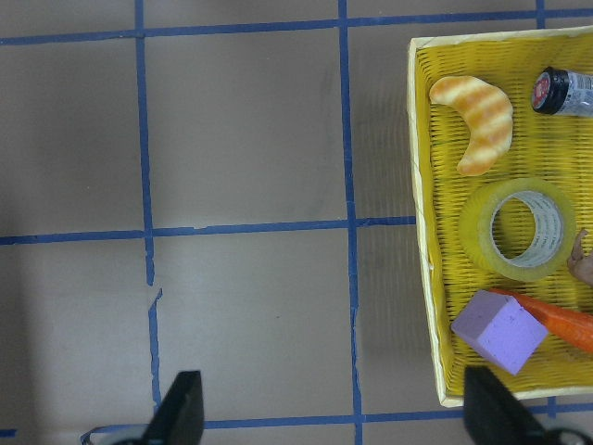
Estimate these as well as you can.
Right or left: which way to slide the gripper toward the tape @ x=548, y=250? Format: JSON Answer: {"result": "right"}
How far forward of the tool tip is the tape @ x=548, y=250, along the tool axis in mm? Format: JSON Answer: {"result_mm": 312}
